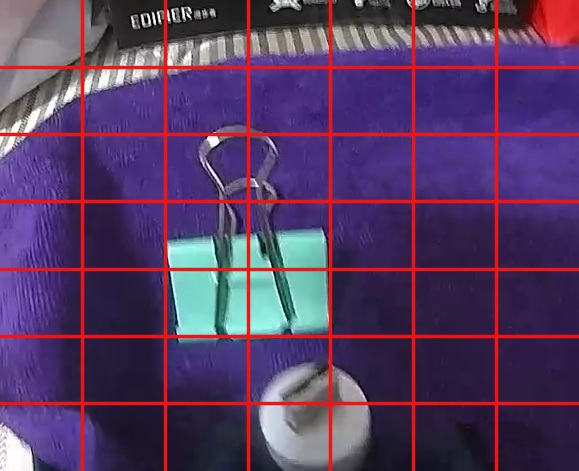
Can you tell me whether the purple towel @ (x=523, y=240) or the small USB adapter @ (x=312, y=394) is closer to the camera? The small USB adapter.
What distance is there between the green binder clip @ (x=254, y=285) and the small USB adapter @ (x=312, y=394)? Roughly 41 mm.
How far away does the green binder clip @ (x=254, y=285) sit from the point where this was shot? Roughly 135 mm.
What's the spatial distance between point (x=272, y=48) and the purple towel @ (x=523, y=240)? Roughly 142 mm.
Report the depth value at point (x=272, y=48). Roughly 232 mm.
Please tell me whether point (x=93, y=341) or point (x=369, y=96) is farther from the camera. Point (x=369, y=96).
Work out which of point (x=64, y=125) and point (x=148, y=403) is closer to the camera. Point (x=148, y=403).
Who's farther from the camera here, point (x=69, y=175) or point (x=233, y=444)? Point (x=69, y=175).
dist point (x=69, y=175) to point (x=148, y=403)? Roughly 67 mm.
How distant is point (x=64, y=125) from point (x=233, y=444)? Roughly 107 mm.
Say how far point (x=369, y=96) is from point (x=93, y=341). Roughly 113 mm.
